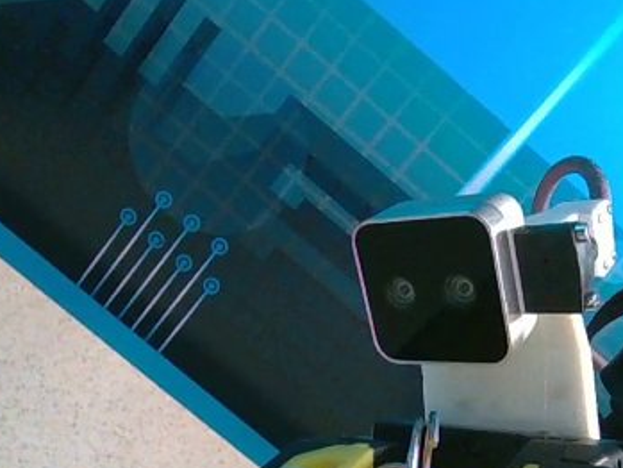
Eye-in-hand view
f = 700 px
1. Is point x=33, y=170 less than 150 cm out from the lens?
Yes.
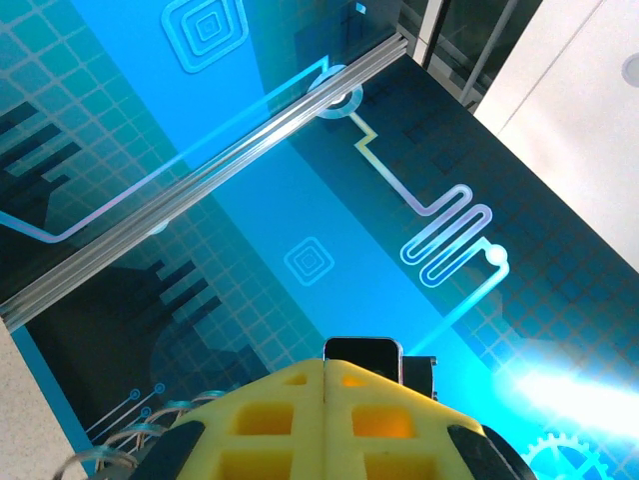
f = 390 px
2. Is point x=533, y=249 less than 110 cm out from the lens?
Yes.
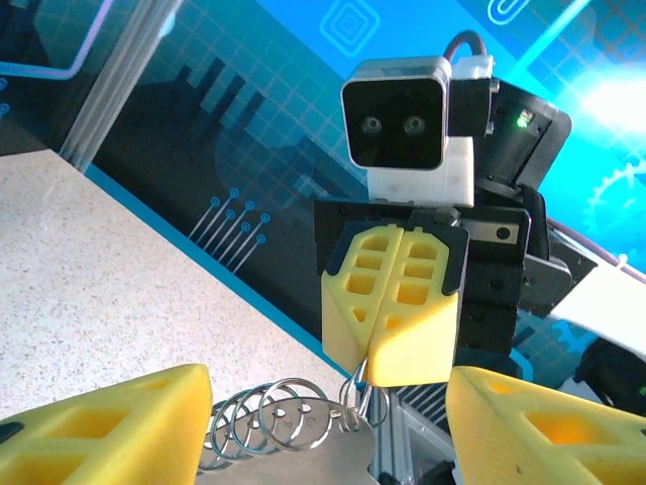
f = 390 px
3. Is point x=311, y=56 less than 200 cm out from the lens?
Yes.
